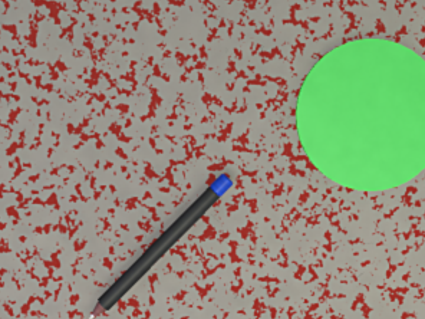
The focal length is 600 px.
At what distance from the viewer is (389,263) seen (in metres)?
0.423

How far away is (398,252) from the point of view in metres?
0.423

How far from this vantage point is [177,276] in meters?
0.416

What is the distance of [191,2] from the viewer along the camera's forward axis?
400 millimetres

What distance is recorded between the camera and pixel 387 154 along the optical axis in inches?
16.23

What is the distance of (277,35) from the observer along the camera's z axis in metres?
0.405

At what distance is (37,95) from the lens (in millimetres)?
400

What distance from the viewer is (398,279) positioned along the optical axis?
424 mm
